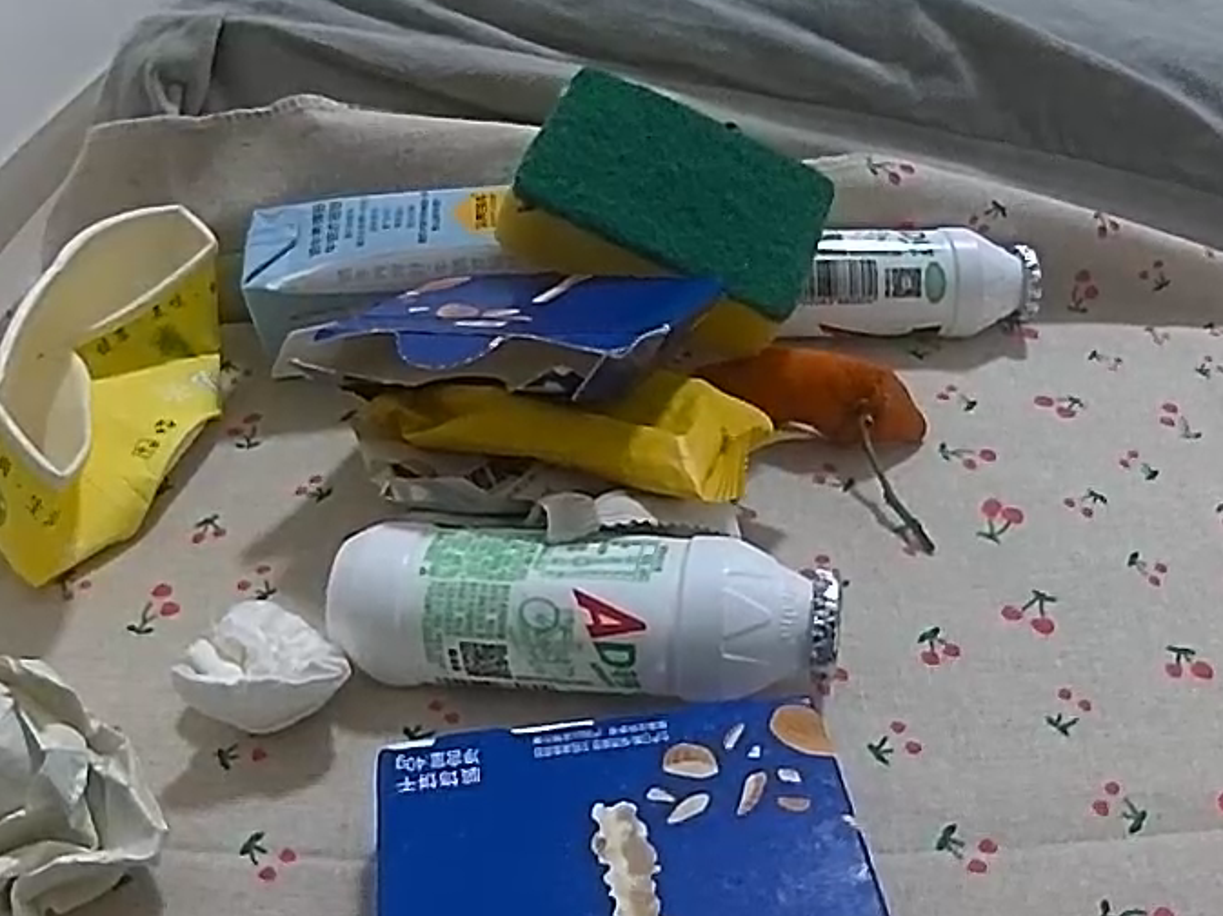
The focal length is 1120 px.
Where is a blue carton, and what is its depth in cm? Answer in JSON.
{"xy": [622, 867], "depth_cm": 19.8}
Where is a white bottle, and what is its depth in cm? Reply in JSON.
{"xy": [576, 613], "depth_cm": 23.5}
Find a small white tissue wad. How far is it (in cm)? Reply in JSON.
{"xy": [262, 671], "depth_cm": 23.8}
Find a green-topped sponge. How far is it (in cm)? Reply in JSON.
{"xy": [667, 195], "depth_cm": 29.3}
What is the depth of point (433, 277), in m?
0.318
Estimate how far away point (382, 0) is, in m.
0.334
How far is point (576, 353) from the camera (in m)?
0.243
